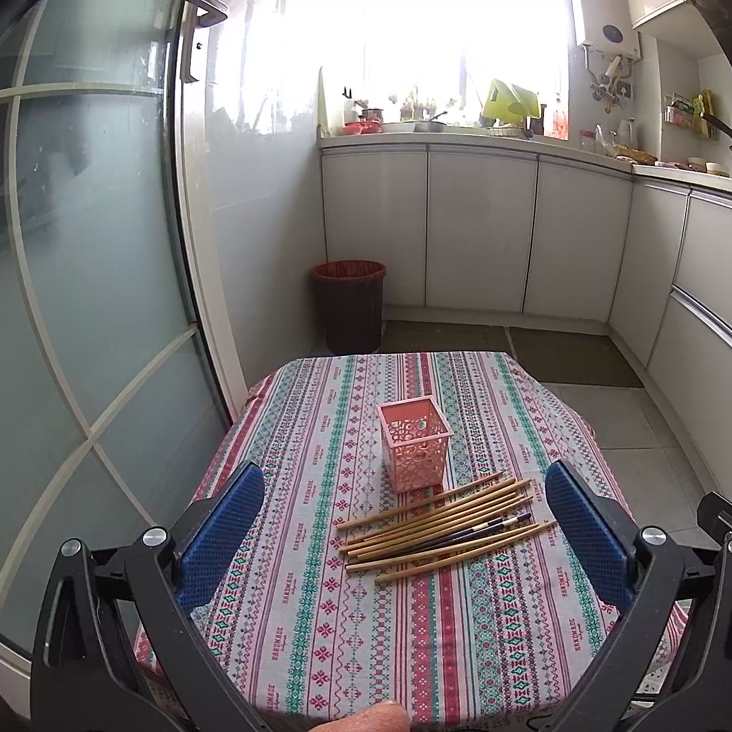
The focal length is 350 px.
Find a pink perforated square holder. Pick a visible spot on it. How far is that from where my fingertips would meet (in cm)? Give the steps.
Where the fingertips would meet: at (405, 461), depth: about 13.1 cm
Pink perforated square holder: at (415, 443), depth: about 38.1 cm
Ahead = object depth - fingertip depth = 38.1 - 13.1 = 25.0 cm
Right of the fingertips: about 1.1 cm
Down from the fingertips: about 4.7 cm
Total distance = sqrt(ahead^2 + right^2 + down^2) = sqrt(25.0^2 + 1.1^2 + 4.7^2) = 25.5 cm
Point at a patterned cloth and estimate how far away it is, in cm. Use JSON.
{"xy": [351, 608], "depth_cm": 30.0}
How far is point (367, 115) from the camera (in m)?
1.38
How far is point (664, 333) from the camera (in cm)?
87.3
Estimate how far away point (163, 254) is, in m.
0.37
